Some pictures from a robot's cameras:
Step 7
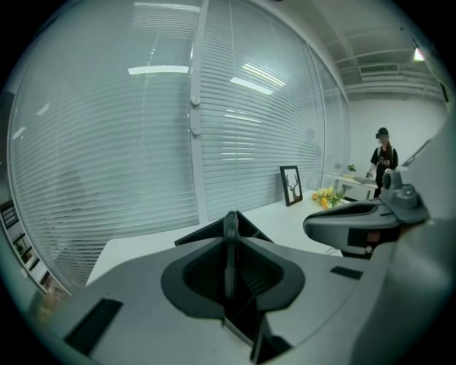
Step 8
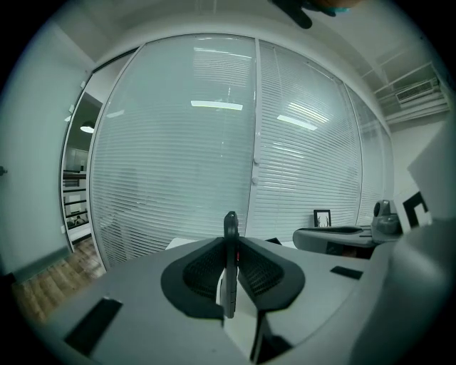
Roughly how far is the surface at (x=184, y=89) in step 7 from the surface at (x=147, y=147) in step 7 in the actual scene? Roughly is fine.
9 inches
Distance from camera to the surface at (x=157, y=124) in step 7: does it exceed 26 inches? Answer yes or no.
No
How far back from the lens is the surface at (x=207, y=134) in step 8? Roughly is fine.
20 inches
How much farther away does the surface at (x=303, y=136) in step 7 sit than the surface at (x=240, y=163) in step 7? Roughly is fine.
7 inches
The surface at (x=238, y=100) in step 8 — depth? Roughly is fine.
20 inches
